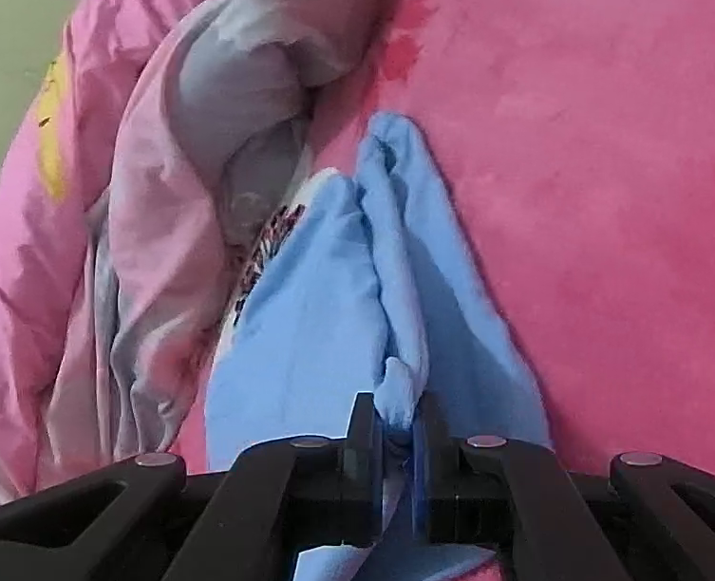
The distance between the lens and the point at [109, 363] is 0.668 metres.
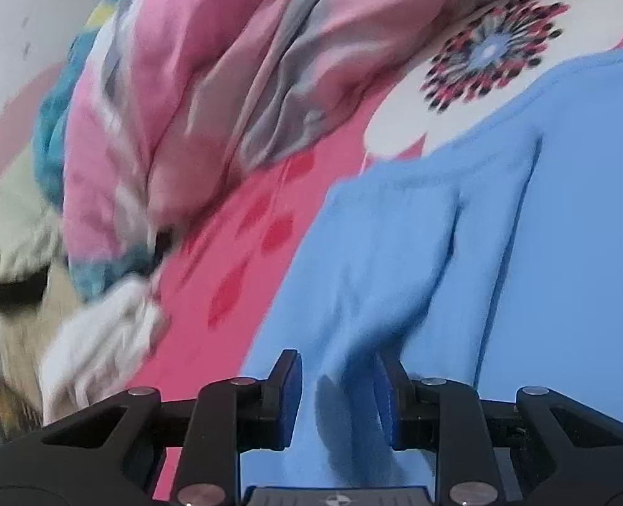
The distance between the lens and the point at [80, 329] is 0.528 metres.
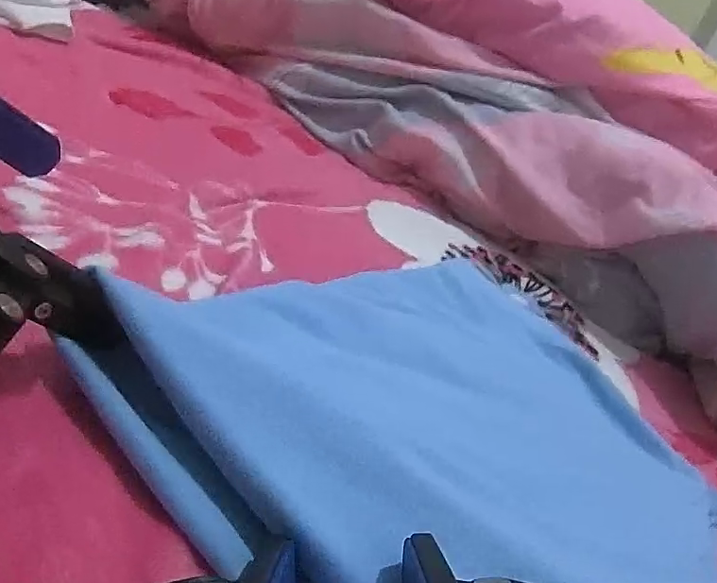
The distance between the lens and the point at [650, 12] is 0.586 metres.
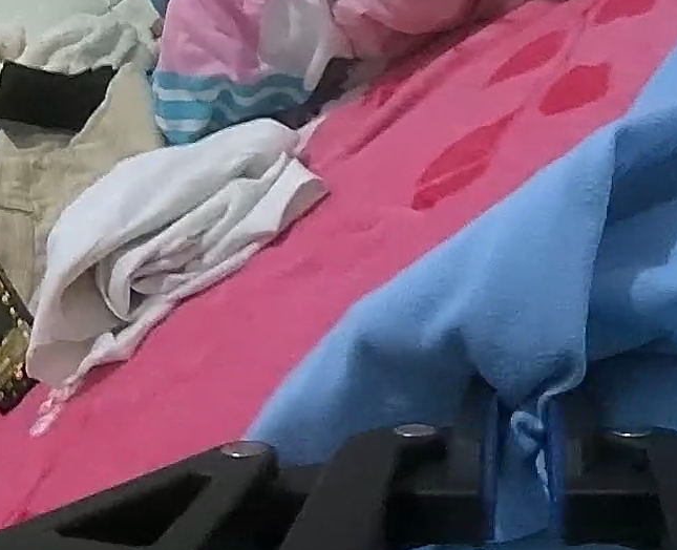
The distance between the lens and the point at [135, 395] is 0.405 metres.
